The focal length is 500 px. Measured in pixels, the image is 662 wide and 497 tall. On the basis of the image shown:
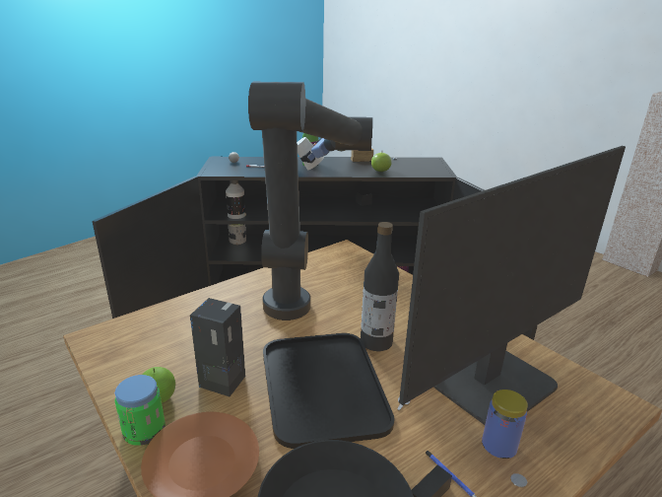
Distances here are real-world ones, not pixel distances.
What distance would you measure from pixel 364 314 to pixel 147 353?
1.655ft

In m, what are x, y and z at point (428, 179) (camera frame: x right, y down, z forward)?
(0.335, -0.237, 1.751)

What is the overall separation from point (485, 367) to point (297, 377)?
38.5 cm

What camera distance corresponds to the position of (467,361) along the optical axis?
0.942 m

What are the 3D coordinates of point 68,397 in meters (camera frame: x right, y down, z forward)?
(-1.042, 0.594, 1.916)

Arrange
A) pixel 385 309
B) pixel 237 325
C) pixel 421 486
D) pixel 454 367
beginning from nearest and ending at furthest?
pixel 421 486 → pixel 454 367 → pixel 237 325 → pixel 385 309

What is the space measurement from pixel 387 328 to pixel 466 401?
225 millimetres

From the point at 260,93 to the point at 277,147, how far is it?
11.4 cm

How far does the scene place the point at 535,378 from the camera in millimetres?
1077

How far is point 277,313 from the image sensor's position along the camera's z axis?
1.241 metres

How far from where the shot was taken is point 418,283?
0.750 metres

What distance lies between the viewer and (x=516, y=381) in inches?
41.99

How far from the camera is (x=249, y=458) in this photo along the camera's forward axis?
857 mm

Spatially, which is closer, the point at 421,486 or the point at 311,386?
the point at 421,486

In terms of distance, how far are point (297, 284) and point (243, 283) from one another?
22.7 centimetres

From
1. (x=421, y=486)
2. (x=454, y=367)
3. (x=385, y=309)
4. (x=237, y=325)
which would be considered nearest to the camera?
(x=421, y=486)

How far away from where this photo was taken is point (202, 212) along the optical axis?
1.785 metres

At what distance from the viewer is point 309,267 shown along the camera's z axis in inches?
59.03

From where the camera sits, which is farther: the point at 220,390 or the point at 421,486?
the point at 220,390

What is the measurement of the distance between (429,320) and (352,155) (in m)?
1.189

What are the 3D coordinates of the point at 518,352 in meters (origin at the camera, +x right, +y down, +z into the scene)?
(0.427, 0.237, 1.168)

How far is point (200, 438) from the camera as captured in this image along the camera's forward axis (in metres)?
0.904
